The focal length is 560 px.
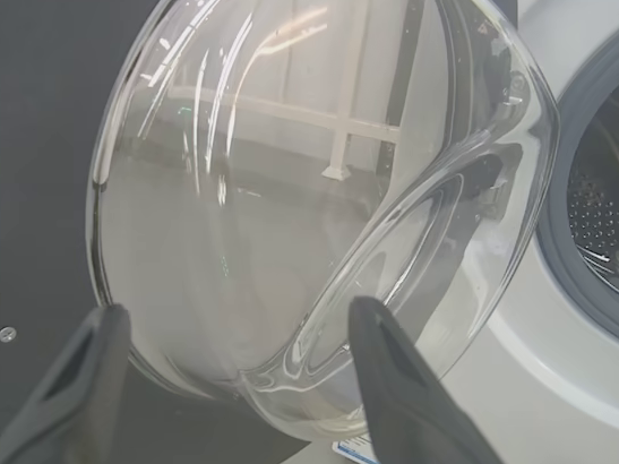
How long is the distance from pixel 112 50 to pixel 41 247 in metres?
0.08

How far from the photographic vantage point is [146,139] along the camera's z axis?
0.22m

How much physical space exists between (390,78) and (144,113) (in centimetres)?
13.7

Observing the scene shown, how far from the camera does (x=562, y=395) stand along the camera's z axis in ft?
1.82

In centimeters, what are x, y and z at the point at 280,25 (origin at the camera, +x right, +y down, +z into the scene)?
(-1.3, -9.1, 24.0)

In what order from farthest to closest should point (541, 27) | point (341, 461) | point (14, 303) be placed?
point (341, 461), point (541, 27), point (14, 303)

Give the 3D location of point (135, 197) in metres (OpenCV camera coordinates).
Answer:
(-0.075, -0.015, 0.232)

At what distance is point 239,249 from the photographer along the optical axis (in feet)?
0.84

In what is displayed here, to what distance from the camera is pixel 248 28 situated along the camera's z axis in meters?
0.23

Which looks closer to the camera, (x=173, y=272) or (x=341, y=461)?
(x=173, y=272)

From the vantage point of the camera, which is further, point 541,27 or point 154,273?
point 541,27

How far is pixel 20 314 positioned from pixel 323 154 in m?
0.16

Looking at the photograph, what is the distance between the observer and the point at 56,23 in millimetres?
185

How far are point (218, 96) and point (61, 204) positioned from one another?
79 millimetres

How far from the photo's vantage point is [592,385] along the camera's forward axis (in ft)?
1.81

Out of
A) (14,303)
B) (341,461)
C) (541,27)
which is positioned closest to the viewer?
(14,303)

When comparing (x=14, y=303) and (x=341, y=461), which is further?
(x=341, y=461)

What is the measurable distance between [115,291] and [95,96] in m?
0.09

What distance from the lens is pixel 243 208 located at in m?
0.25

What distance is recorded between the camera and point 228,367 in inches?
10.38

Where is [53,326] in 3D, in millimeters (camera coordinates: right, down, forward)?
(-112, 42, 233)

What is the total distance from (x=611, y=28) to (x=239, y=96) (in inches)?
13.63

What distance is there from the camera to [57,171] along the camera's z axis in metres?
0.21
